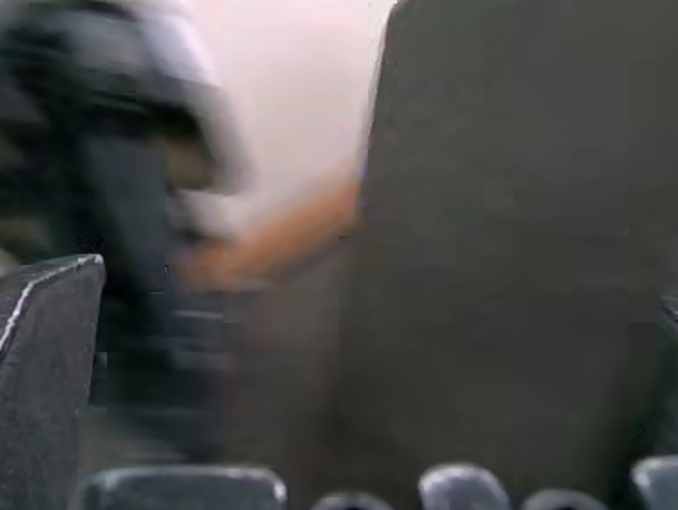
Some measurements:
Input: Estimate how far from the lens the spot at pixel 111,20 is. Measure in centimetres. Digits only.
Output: 14.3
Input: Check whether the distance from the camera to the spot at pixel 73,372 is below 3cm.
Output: no
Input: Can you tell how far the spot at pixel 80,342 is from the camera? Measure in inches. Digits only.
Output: 3.6
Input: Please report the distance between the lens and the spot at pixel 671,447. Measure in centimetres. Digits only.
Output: 8.2
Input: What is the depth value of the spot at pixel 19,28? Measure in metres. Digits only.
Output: 0.136
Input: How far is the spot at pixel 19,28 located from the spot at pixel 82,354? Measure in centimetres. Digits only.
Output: 7.8
